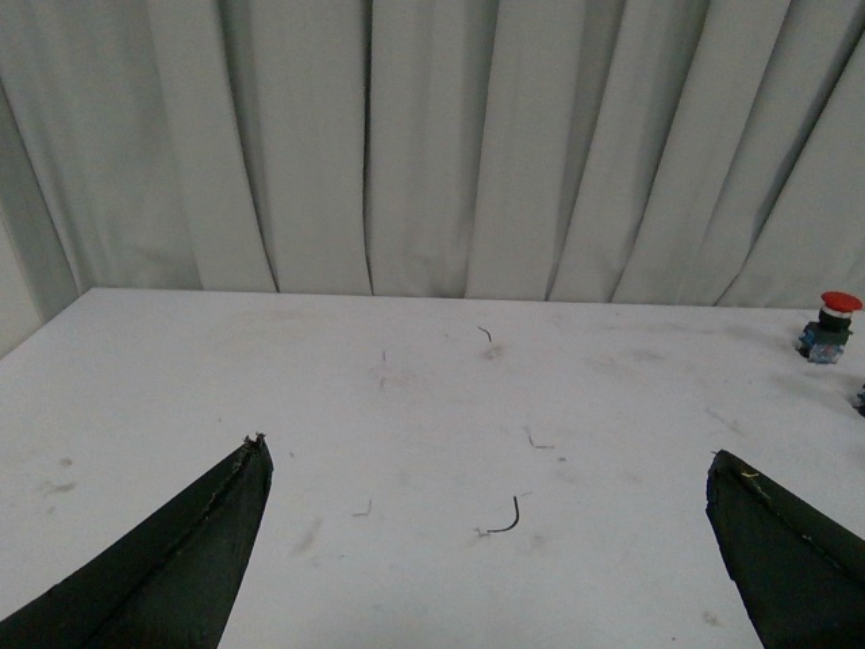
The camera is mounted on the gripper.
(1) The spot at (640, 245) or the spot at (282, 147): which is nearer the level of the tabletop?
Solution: spot at (640, 245)
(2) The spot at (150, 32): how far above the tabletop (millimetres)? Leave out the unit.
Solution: 299
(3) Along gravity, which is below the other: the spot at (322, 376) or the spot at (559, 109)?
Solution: spot at (322, 376)
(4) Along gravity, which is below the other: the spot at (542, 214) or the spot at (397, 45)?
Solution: spot at (542, 214)
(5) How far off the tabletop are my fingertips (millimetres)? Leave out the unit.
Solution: 258
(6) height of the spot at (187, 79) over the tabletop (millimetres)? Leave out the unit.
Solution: 259
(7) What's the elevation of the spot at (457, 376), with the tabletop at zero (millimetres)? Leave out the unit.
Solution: 0
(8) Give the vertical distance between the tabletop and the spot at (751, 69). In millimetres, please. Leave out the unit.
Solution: 289
